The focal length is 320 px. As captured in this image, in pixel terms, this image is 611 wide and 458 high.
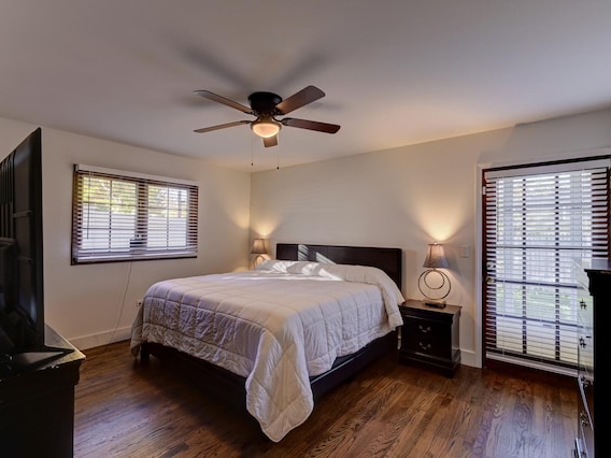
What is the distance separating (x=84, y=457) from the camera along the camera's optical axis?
191 cm

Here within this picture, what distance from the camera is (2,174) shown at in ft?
3.93

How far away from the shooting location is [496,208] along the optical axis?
3.37 metres

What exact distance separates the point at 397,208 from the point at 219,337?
259 centimetres

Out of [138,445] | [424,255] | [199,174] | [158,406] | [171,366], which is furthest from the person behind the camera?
[199,174]

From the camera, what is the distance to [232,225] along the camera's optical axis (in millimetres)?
5371

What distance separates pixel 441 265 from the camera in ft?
11.1

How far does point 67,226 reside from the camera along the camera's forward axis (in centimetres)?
350

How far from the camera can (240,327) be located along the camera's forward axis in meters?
2.34

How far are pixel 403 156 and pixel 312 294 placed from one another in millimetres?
2120

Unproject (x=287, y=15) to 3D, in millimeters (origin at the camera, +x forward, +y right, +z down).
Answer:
(1660, -94, -1096)

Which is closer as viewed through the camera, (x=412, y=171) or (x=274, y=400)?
(x=274, y=400)

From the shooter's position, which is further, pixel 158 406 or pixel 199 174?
pixel 199 174

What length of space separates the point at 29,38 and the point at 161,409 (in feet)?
8.56

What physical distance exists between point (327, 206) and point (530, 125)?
246 centimetres

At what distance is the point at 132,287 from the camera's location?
4.05 meters

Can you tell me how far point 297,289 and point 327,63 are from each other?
6.41ft

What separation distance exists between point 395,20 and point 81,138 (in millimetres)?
3550

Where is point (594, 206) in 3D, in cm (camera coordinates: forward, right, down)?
(289, 249, -19)

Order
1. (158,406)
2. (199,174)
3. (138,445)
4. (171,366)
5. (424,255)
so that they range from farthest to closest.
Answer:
(199,174) → (424,255) → (171,366) → (158,406) → (138,445)

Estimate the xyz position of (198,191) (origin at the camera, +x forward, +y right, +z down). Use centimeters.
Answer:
(478, -160, -55)

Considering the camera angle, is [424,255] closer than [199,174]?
Yes

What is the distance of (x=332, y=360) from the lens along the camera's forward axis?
2.53m
